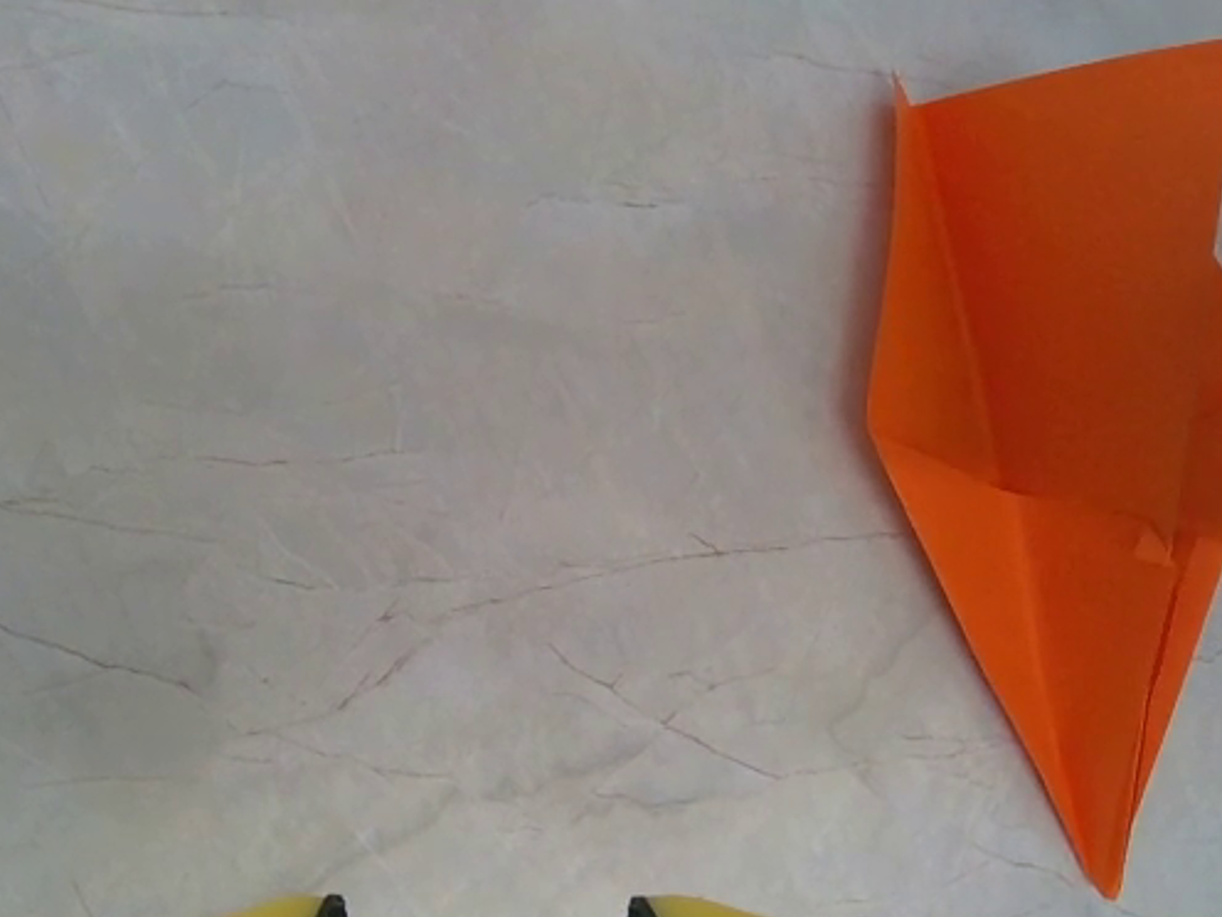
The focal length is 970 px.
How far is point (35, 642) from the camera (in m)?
0.166
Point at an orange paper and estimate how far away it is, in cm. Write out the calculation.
Location: (1075, 373)
Opposite edges: (1037, 77), (1127, 843)
Apparent size = √((1127 - 1037)² + (843 - 77)²) = 771 px
Physical size ≈ 18.6 cm
Distance = focal length × physical size / apparent size = 970 × 18.6 / 771 = 23.4 cm
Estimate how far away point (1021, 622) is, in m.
0.240
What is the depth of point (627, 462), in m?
0.209
